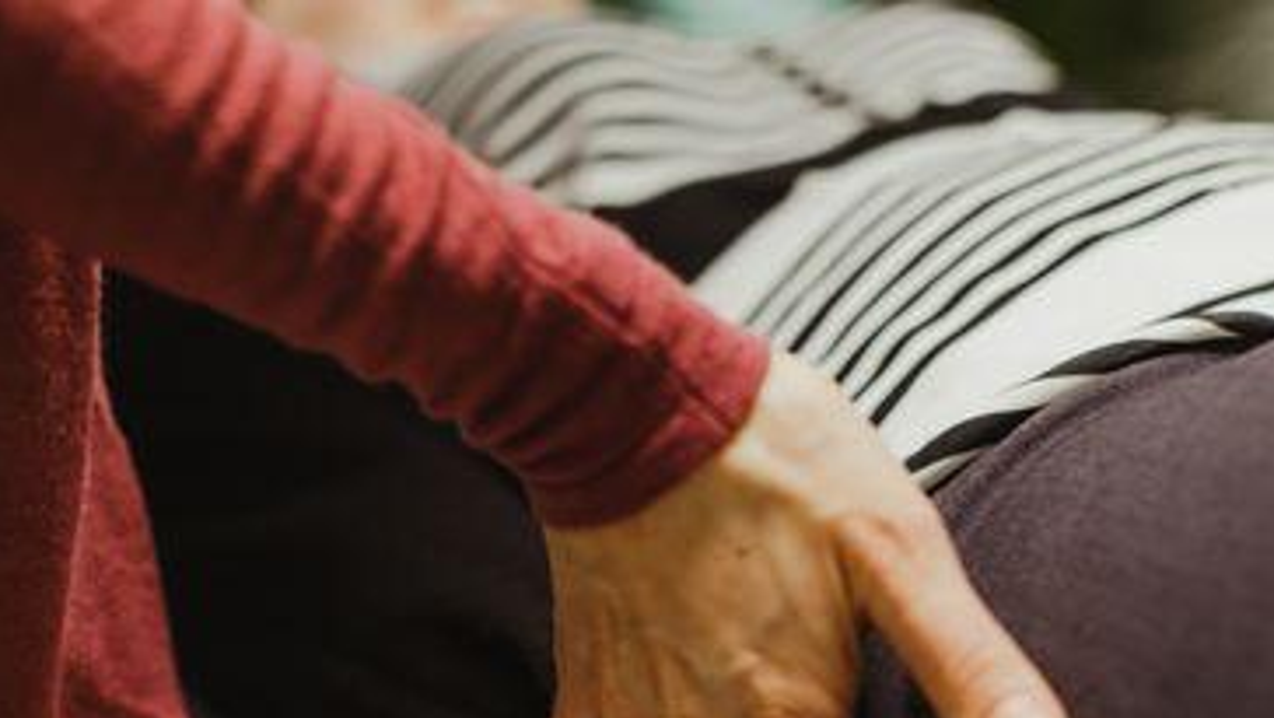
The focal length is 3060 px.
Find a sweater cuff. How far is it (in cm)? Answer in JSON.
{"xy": [663, 429], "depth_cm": 80.1}
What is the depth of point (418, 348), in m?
0.789
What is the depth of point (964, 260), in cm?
94.0
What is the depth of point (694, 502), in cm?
80.9
